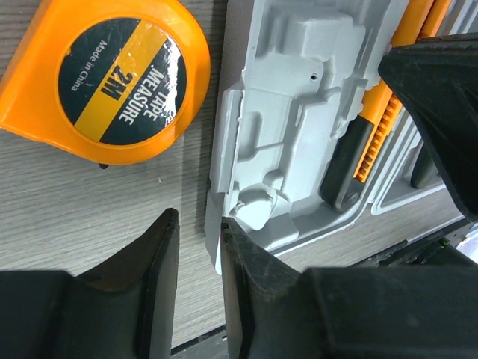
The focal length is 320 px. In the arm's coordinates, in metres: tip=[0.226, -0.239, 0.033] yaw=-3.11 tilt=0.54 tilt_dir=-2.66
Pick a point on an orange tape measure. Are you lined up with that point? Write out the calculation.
Orange tape measure: pixel (100, 93)
Spot straight below the gripper: (177, 192)
Offset right in the image ≈ -0.032 m
Offset up in the image ≈ 0.066 m
Image right, in the arm's axes = (cos(yaw), sin(yaw)) = (cos(-3.11), sin(-3.11)) = (-1.000, -0.032)
Image up, in the arm's axes = (-sin(yaw), cos(yaw)) = (0.032, -1.000)
Move = offset right * image right + offset up * image up = -0.032 * (-1.000, -0.032) + 0.066 * (0.032, -1.000) = (0.034, -0.065) m
Goal = tip + move = (0.226, -0.239) + (0.034, -0.065) = (0.260, -0.304) m
Distance to move = sqrt(0.034^2 + (-0.065)^2) = 0.073 m
Lined up (within 0.02 m)? 0.073 >= 0.02, so no
